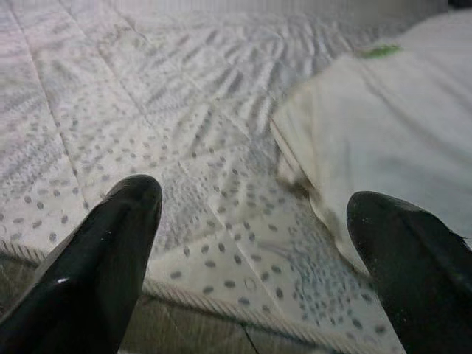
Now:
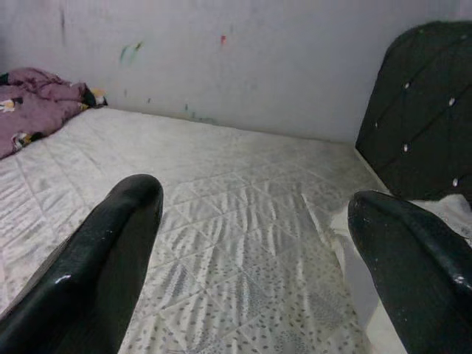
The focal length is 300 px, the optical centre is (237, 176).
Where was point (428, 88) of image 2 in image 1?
out of view
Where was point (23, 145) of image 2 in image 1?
out of view
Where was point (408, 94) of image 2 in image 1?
out of view
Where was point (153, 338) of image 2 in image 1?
[207, 120]
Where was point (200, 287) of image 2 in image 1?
[261, 88]
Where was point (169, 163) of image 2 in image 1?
out of view
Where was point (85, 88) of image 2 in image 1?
out of view
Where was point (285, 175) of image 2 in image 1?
[357, 17]
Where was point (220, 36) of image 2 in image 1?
out of view
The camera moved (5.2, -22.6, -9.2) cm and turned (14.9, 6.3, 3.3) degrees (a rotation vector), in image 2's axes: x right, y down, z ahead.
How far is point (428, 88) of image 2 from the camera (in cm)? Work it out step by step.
In image 1: out of view, so can't triangulate
Estimated depth ≈ 91.4 cm
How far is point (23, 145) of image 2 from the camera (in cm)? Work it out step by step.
In image 1: out of view, so can't triangulate
Estimated depth ≈ 98.4 cm
